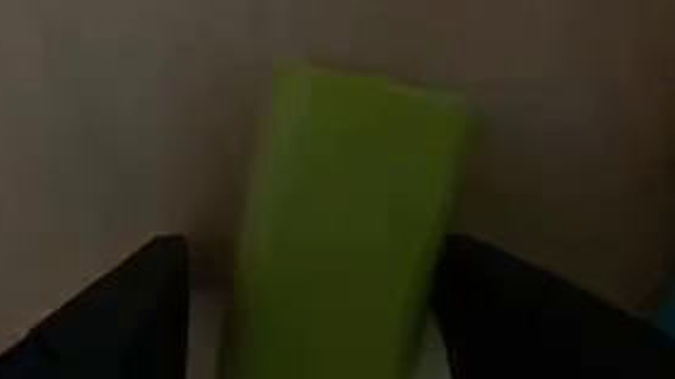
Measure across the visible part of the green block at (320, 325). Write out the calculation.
True size ≈ 2.4 cm
Edge pixels: (233, 306), (416, 346)
Apparent size = √((416 − 233)² + (346 − 306)²) = 187 px
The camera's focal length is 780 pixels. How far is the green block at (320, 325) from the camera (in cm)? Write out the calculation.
Distance from the camera = focal length × true size / apparent size = 780 × 2.4 / 187 = 10.0 cm
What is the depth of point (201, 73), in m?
0.102
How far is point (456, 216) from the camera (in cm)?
10.3
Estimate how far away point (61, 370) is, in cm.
6.6
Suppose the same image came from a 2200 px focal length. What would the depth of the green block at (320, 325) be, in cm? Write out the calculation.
Distance from the camera = focal length × true size / apparent size = 2200 × 2.4 / 187 = 28.2 cm
